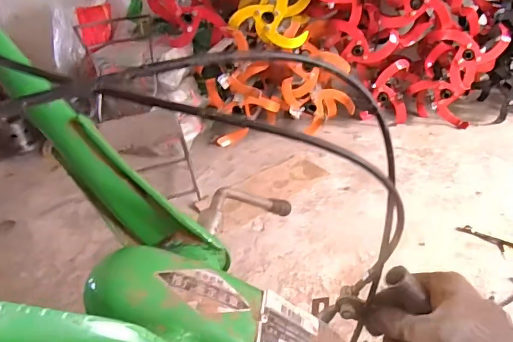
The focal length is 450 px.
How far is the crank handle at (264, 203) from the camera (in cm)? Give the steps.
Opposite edges: (199, 223), (287, 200)
Physical size ≈ 9.4 cm
Size in pixels = √((287 - 199)² + (223 - 200)²) = 91 px
Distance from the camera = focal length × physical size / size in pixels = 450 × 9.4 / 91 = 46.5 cm
